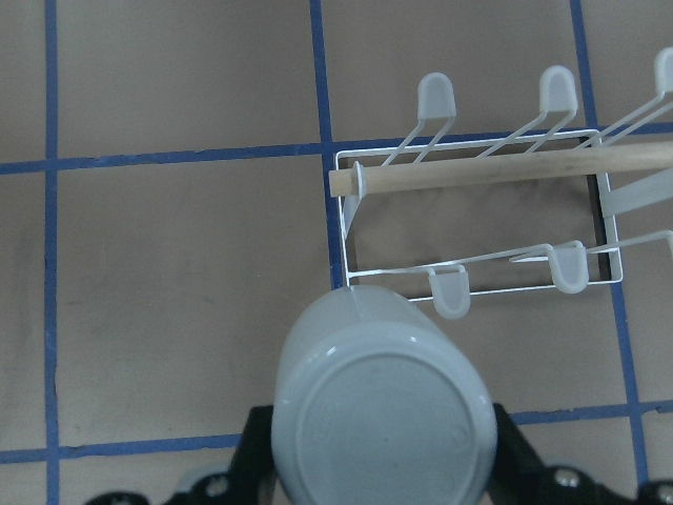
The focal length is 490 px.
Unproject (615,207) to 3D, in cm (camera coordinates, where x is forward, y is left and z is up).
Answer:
(40.2, -22.6, 3.4)

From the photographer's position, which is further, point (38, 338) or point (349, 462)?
point (38, 338)

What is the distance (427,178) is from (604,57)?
30.5 centimetres

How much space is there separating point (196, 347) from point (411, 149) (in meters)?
0.247

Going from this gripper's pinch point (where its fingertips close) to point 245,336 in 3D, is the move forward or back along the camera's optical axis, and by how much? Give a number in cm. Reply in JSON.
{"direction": "forward", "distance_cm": 24.4}

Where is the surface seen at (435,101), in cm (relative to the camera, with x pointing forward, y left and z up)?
(26.7, -5.1, 8.1)

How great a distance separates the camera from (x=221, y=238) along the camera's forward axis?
16.23 inches

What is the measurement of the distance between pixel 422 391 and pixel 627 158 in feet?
0.615

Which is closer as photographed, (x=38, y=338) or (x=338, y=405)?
(x=338, y=405)

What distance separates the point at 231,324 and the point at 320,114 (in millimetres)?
196

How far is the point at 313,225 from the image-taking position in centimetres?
41.5

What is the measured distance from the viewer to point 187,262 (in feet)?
1.344

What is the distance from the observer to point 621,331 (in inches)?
16.08

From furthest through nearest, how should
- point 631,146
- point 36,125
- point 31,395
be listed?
point 36,125, point 31,395, point 631,146

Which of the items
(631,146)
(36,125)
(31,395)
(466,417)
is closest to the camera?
(466,417)

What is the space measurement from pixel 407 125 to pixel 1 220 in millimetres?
357

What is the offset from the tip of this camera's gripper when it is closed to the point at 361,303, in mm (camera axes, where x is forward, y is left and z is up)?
(1, 5, 42)

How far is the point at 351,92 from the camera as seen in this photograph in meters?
0.429

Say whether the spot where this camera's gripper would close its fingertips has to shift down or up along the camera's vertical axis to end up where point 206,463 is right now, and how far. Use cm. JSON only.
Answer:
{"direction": "down", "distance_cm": 11.3}

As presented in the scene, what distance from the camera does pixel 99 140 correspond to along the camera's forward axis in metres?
0.421

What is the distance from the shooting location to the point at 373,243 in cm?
41.3

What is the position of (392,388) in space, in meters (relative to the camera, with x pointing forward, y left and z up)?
(0.134, -0.014, -0.038)

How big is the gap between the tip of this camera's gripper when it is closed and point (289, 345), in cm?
4.0

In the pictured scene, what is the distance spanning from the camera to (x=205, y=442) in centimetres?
39.4

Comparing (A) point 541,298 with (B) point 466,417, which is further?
(A) point 541,298

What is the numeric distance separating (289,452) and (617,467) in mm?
378

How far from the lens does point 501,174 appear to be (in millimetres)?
245
